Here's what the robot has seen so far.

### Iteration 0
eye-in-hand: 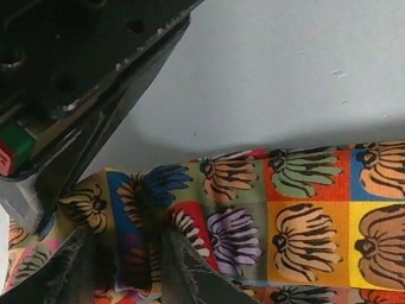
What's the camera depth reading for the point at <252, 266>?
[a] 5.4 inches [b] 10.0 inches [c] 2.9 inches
a
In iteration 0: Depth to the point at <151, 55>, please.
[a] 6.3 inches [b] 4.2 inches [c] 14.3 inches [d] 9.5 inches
b
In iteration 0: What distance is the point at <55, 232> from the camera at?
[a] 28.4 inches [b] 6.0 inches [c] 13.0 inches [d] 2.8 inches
b

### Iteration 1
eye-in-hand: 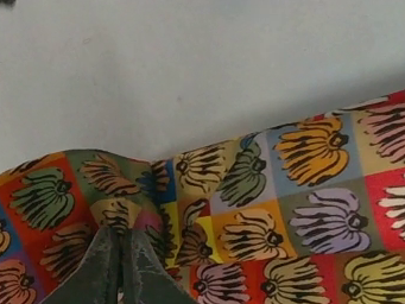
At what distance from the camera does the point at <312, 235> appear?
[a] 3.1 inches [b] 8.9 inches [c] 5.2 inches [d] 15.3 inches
c
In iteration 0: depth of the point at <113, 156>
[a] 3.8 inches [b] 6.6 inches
b
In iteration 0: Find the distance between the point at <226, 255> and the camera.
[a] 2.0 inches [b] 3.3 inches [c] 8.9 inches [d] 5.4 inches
d

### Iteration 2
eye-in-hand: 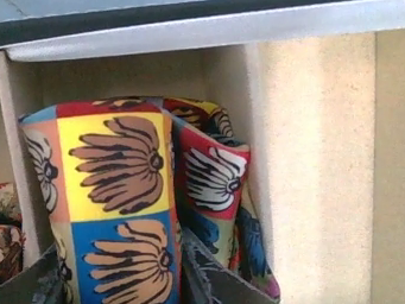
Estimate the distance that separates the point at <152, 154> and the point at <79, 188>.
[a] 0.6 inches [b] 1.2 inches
a
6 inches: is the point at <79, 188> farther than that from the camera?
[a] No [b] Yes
a
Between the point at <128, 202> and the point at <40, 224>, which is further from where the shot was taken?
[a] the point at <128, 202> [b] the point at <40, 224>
b
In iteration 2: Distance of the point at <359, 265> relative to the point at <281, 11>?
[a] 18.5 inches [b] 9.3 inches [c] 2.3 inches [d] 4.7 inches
d
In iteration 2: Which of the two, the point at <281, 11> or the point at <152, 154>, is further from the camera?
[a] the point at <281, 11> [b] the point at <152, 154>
a

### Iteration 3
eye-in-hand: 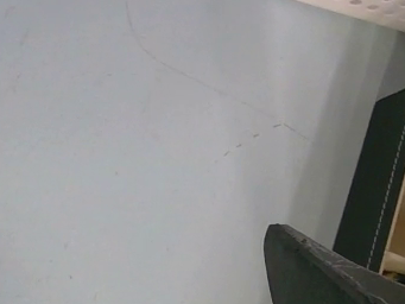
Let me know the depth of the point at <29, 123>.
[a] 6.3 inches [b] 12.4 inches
b
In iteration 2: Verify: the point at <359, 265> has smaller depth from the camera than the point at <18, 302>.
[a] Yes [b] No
b
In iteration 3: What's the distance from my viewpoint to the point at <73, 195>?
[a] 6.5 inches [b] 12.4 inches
b
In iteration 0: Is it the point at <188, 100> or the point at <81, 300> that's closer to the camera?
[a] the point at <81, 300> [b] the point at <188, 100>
a
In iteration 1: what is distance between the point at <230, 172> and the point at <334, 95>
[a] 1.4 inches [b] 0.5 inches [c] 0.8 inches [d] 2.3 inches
a
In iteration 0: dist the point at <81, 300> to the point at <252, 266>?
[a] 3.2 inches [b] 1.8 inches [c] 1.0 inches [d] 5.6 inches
b
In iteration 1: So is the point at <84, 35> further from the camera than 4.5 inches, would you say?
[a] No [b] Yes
b
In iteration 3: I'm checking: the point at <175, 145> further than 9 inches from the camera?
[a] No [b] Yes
b
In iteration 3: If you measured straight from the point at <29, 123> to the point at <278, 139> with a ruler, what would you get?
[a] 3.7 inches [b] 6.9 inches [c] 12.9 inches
b
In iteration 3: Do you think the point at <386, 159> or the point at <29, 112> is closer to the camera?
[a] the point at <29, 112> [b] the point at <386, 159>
a
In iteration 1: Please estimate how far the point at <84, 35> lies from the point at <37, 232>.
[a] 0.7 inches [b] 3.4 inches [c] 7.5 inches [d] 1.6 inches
b
